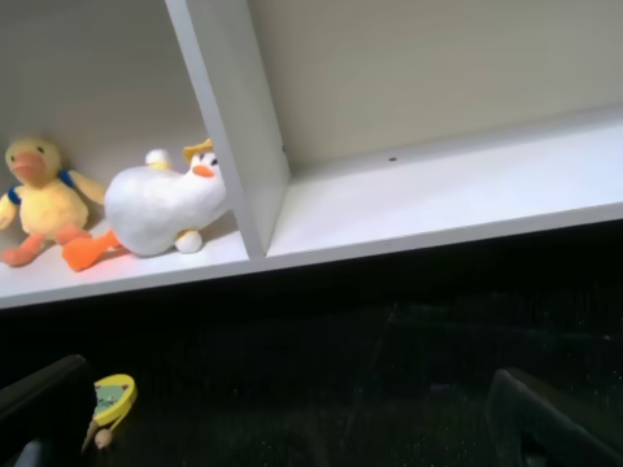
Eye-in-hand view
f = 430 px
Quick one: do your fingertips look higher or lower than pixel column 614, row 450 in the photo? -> Higher.
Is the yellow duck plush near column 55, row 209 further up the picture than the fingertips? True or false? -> True.
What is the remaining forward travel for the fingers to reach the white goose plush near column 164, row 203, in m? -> Around 0.238 metres.
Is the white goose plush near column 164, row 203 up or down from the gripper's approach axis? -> Down.
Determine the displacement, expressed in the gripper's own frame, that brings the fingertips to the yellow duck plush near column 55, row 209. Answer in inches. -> 10.1 inches to the left, 4.3 inches down, 12.7 inches forward.
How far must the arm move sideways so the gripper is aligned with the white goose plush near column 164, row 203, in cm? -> 11.1 centimetres to the left.
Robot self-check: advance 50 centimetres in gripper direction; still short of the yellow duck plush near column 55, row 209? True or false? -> False.
